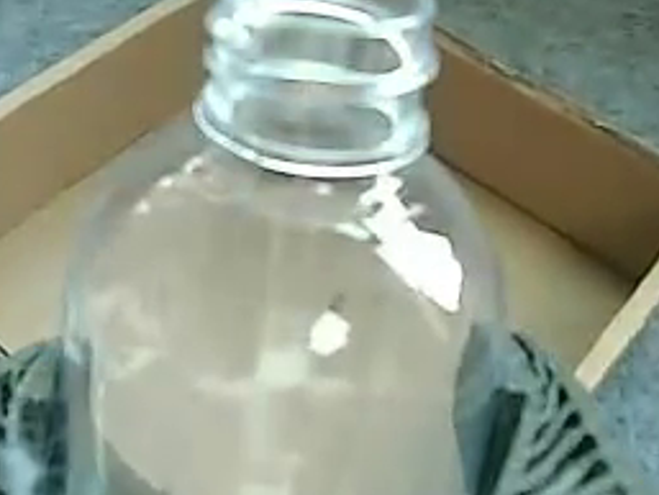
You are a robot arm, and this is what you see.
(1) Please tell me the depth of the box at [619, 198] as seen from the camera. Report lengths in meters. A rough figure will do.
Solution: 0.32 m
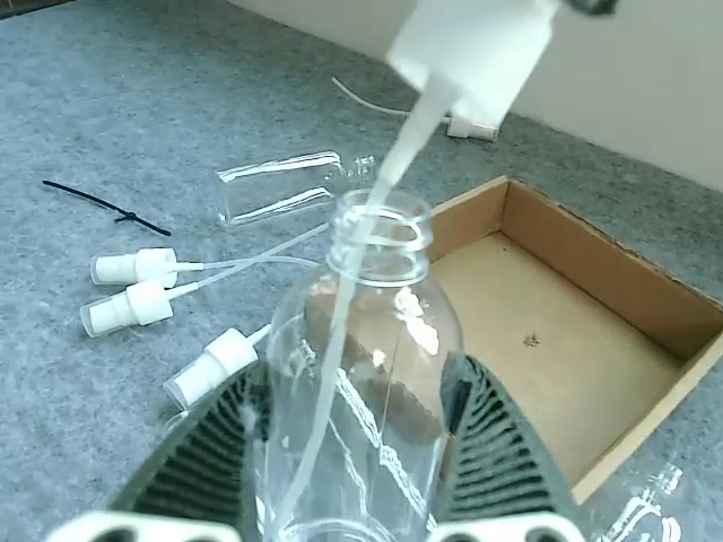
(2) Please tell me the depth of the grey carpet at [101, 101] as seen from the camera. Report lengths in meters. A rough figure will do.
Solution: 0.43 m
